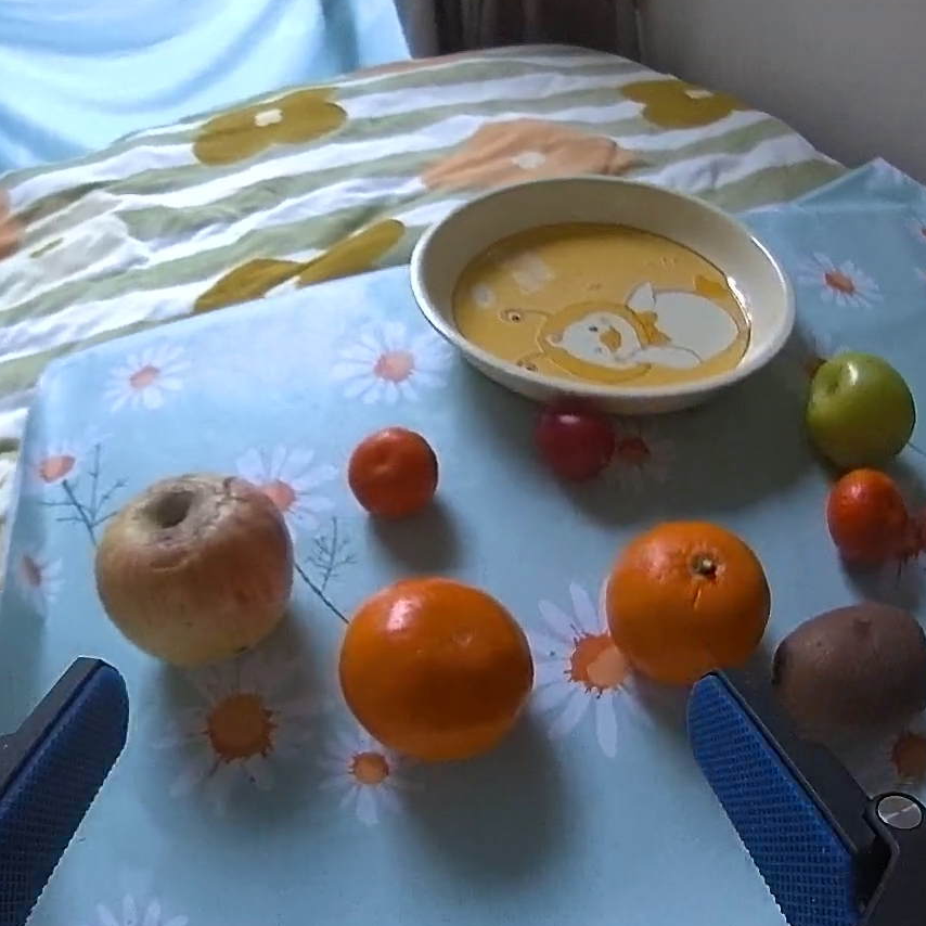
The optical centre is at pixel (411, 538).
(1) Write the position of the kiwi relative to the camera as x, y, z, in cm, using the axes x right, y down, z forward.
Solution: (14.4, 6.4, 17.6)
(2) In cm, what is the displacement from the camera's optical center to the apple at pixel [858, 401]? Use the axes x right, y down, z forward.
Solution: (18.9, -3.1, 23.6)
